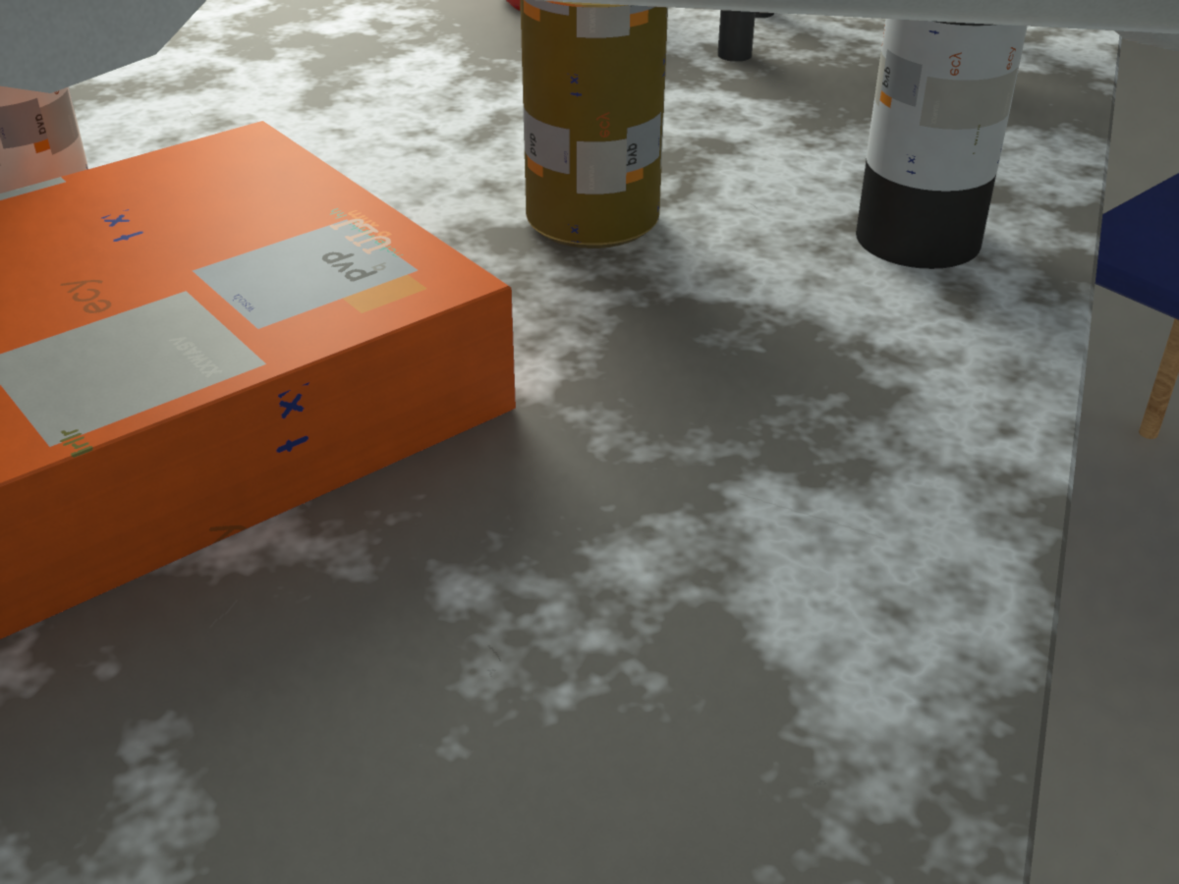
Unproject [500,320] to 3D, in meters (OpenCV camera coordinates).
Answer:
(-0.033, -0.046, 0.496)

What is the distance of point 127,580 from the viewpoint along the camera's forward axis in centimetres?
44.2

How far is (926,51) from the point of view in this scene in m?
0.560

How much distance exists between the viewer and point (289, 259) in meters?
0.506

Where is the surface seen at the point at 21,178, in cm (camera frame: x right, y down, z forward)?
(-25.7, -11.9, 59.6)

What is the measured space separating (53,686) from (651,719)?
7.26 inches

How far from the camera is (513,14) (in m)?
0.893

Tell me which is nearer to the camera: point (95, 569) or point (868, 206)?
point (95, 569)

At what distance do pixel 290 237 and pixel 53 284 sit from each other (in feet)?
0.293

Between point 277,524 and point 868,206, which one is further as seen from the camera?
point 868,206

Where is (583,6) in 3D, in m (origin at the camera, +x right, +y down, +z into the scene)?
(-0.003, -0.184, 0.558)

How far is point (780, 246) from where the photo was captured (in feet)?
2.081

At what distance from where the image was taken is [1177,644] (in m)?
1.670

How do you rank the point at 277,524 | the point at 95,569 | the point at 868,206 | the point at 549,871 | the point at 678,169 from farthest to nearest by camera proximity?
the point at 678,169 > the point at 868,206 > the point at 277,524 > the point at 95,569 > the point at 549,871

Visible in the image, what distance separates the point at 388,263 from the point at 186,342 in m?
0.085

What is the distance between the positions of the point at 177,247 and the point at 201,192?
0.156 feet

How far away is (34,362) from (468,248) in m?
0.234

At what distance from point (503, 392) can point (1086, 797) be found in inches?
47.47

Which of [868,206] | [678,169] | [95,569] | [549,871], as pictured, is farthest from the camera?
[678,169]

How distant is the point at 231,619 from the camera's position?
16.94 inches

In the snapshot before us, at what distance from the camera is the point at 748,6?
0.228 m

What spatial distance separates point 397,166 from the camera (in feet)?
2.304
